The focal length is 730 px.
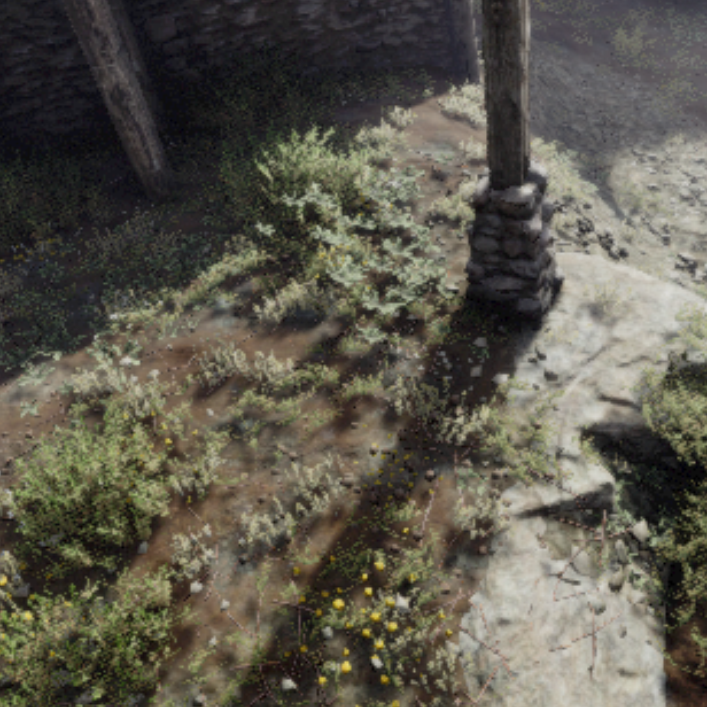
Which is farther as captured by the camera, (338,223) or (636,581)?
(338,223)

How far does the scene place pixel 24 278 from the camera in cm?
846

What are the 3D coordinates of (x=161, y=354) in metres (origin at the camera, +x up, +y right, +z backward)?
(-0.02, -1.72, -7.06)

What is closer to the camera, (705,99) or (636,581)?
(636,581)

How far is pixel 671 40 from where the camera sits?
15207 millimetres

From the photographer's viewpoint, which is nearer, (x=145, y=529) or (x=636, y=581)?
(x=636, y=581)

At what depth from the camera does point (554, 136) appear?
12782 mm

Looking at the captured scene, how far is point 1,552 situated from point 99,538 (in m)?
0.75

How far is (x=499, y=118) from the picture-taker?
5.75 m

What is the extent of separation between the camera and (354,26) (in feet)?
36.4

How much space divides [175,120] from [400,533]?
26.5ft

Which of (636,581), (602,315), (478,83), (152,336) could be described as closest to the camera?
(636,581)

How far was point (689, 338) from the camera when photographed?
608 centimetres

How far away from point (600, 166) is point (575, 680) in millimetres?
10001

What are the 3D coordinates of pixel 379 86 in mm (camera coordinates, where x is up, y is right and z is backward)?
(3956, 461, -11020)

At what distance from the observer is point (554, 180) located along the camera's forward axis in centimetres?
1011

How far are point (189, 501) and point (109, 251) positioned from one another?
13.2ft

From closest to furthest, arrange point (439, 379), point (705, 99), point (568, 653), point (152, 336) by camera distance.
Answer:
point (568, 653) → point (439, 379) → point (152, 336) → point (705, 99)

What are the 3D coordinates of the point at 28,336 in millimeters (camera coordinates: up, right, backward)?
(155, -3042, -7456)

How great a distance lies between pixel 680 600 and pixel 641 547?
499 millimetres

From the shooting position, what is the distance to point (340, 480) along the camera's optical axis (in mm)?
5557

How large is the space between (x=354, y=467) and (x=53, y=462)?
2.39 m

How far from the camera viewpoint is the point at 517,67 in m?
5.43
